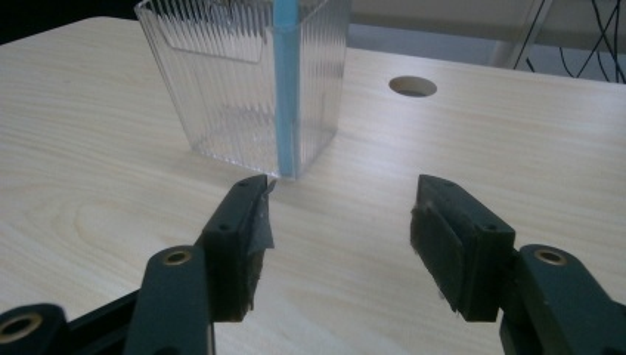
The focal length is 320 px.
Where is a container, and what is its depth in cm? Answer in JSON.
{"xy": [248, 90], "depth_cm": 18.7}
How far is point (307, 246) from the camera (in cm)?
18.8
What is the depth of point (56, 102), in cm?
32.0
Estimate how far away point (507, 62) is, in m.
1.34
